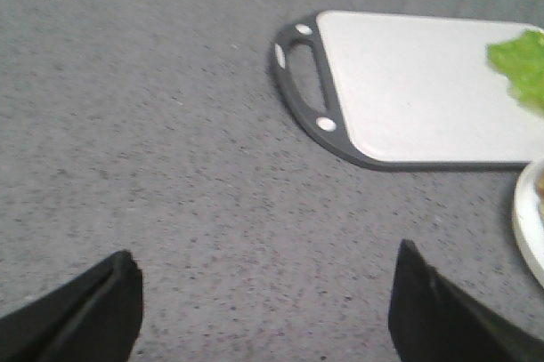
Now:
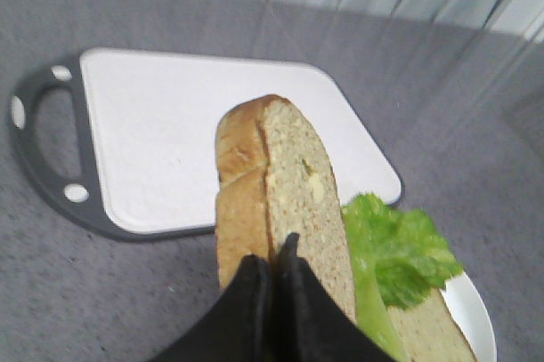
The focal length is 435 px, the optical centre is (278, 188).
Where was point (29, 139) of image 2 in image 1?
[289, 78]
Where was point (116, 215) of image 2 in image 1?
[359, 145]
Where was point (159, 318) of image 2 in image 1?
[404, 235]
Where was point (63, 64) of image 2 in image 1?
[304, 23]
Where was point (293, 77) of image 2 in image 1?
[514, 34]
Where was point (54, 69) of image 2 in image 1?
[298, 27]
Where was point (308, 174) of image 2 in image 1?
out of view
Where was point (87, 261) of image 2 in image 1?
[339, 179]
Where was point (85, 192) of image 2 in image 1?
[333, 124]
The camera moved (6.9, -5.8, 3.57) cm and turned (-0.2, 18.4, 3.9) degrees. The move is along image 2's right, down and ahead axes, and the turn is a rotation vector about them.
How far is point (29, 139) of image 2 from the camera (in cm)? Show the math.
Same point in image 1: (289, 78)
Lens distortion: small
Corrected for the turn = (289, 78) rotated by (0.2, -18.4, -3.9) degrees = (137, 75)
Disparity in x = 137 - 29 = 108 px
Pixels from centre = 137 - 278 = -141 px
Depth = (focal length * move right - pixels from centre * move ahead) / disparity = (435 * 6.9 - (-141) * 3.57) / 108 = (3001.5 - (-503.37)) / 108 = 3504.87 / 108 = 32.5 cm
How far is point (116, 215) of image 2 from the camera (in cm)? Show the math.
Same point in image 1: (359, 145)
Lens distortion: small
Corrected for the turn = (359, 145) rotated by (0.2, -18.4, -3.9) degrees = (215, 143)
Disparity in x = 215 - 116 = 99 px
Pixels from centre = 215 - 278 = -63 px
Depth = (focal length * move right - pixels from centre * move ahead) / disparity = (435 * 6.9 - (-63) * 3.57) / 99 = (3001.5 - (-224.91)) / 99 = 3226.41 / 99 = 32.6 cm
